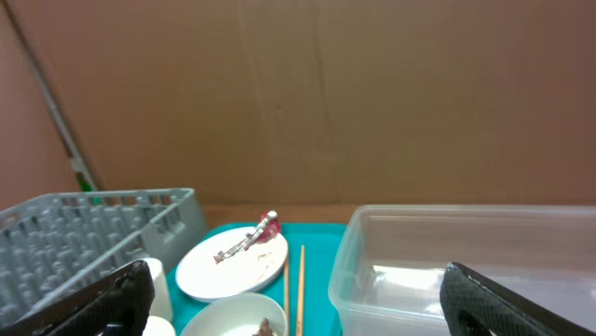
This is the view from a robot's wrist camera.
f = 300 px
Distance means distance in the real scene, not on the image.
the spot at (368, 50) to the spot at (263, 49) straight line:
20 cm
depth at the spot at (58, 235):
69 cm
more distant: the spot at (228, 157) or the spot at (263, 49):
the spot at (228, 157)
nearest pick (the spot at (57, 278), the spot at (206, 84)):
the spot at (57, 278)
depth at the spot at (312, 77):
59 cm
